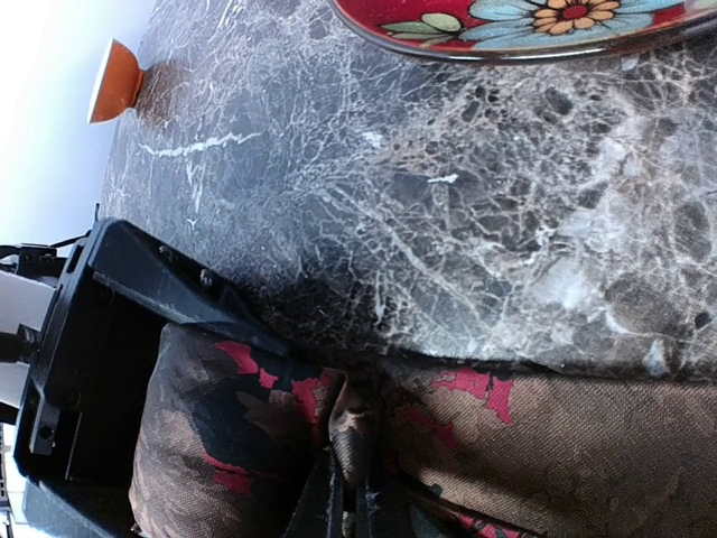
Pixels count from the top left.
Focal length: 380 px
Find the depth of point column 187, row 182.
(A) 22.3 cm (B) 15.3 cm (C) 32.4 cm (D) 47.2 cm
A
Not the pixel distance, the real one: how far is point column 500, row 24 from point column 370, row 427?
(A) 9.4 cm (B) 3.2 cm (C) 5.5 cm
A
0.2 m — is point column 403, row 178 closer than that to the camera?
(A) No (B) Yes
B
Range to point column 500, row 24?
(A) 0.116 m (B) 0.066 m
B
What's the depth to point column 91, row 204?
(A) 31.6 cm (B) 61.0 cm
B
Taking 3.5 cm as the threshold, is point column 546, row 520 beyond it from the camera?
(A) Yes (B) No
A
